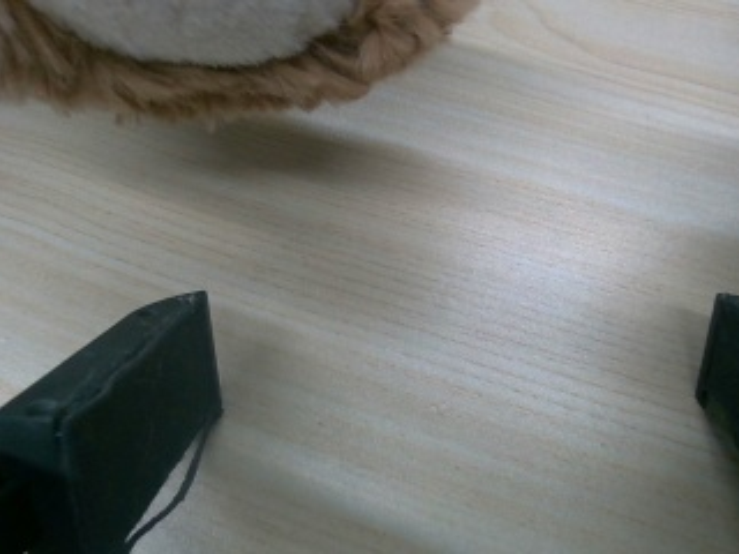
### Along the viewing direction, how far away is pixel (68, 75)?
About 87 mm.

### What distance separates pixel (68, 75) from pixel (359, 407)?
I'd say 77 mm.

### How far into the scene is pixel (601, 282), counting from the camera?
106 mm, roughly.

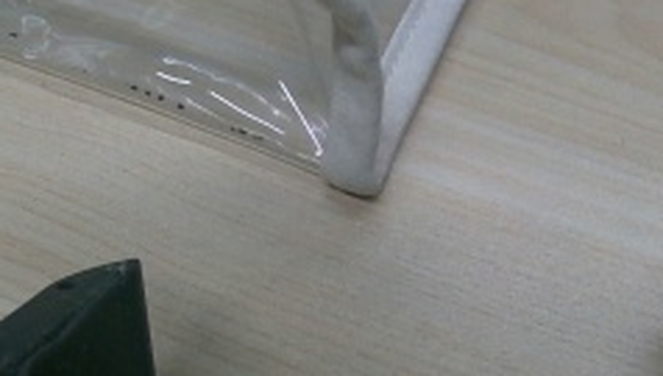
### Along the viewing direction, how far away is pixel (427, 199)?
About 116 mm.

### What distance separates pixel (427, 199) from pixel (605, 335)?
I'd say 40 mm.

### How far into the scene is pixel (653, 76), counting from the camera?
126 mm, roughly.

